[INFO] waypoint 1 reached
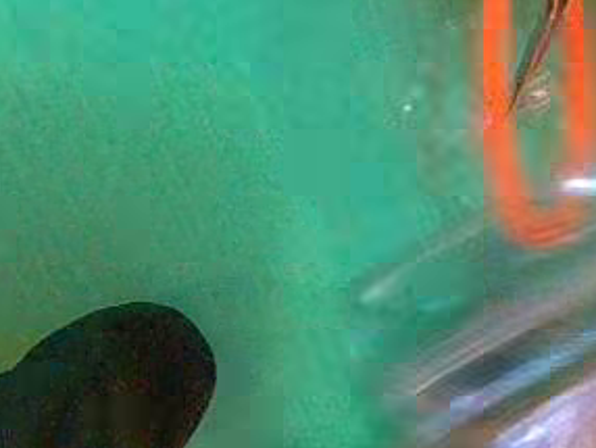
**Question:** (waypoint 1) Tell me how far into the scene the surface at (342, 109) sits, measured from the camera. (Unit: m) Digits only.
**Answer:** 0.106

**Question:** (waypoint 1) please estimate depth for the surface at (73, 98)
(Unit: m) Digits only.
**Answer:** 0.099

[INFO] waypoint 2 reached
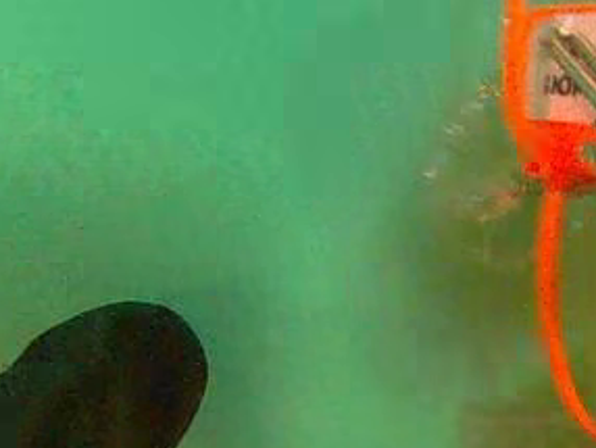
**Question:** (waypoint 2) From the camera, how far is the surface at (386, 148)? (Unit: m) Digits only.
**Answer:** 0.115

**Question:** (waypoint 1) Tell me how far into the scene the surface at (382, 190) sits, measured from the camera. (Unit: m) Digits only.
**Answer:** 0.110

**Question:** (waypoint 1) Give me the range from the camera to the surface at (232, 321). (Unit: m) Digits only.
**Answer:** 0.110

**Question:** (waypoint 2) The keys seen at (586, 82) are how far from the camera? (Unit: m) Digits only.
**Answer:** 0.108

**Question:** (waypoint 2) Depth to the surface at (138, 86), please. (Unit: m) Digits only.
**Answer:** 0.109

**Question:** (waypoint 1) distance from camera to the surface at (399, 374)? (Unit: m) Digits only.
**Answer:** 0.117

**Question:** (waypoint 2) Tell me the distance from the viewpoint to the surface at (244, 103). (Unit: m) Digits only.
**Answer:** 0.111

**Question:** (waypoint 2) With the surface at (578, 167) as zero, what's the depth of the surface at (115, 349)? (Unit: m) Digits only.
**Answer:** -0.022

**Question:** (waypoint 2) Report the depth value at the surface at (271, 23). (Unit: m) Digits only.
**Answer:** 0.110

